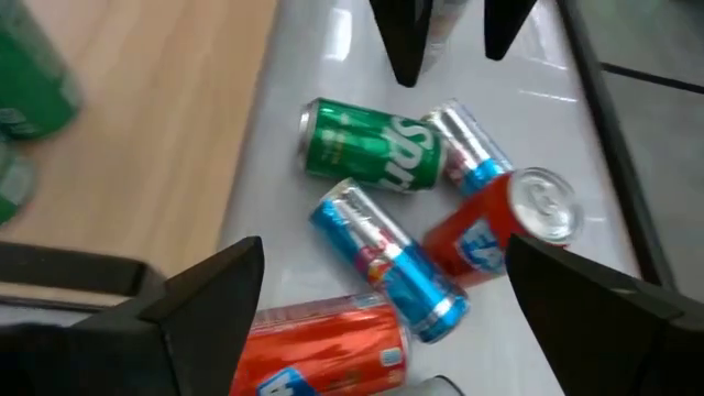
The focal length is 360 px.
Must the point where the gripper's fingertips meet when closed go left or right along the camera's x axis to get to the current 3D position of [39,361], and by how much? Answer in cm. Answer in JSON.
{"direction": "left", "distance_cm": 4.2}

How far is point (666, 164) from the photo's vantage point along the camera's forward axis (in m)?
1.801

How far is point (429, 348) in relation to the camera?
0.969 ft

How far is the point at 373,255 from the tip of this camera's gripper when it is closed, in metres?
0.158

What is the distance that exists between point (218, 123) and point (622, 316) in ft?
0.892

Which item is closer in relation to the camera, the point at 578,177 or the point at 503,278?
the point at 503,278

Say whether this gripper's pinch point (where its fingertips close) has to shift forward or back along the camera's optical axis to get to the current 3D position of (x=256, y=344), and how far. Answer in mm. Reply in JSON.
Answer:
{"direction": "forward", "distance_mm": 102}

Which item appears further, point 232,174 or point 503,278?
point 503,278

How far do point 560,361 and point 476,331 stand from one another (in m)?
0.246

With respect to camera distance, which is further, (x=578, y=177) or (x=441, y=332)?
(x=578, y=177)

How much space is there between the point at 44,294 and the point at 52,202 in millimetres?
57

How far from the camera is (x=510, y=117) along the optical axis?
43.1 centimetres

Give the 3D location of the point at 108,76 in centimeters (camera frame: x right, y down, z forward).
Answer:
(-18.6, -9.4, 27.3)

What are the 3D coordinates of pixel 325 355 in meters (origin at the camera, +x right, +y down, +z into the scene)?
(-0.015, 0.096, 0.216)

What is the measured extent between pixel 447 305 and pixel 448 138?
0.156m

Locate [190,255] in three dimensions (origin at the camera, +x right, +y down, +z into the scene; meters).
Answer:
(-0.104, 0.038, 0.234)

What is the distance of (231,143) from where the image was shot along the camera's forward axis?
0.896ft

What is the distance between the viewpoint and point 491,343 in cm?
31.1

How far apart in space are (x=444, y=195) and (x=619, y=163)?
24.3 cm

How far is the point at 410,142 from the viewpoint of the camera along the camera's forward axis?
11.48 inches

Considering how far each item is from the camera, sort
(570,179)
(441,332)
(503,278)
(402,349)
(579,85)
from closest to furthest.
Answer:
(402,349) < (441,332) < (503,278) < (570,179) < (579,85)

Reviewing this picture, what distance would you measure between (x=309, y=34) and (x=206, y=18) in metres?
0.122

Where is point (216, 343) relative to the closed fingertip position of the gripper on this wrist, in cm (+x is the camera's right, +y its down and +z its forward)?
(-3.9, 1.2, -3.4)

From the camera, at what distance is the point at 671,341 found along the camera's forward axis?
6.1cm

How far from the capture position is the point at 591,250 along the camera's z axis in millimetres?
380

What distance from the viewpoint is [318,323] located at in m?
0.225

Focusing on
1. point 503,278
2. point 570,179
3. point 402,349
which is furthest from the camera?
point 570,179
